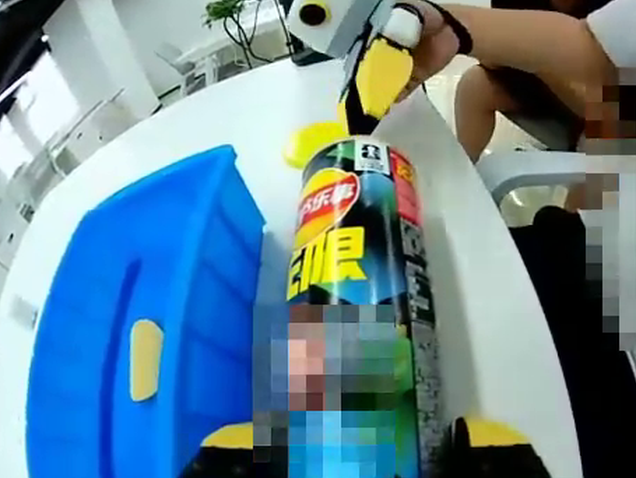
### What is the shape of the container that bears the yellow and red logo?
The container is cylindrical.

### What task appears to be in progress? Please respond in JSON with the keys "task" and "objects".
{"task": "handling a chip canister next to a bin, possibly to place it inside", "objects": ["chip canister", "blue bin"]}

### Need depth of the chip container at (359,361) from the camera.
3.0in

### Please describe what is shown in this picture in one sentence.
A camera mounted on a gripper views a Lay's chip canister beside a blue plastic bin on a white table, with a person's hand near a second yellow-tipped gripper in the background.

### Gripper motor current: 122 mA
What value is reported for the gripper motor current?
The reported gripper motor current is 122 mA.

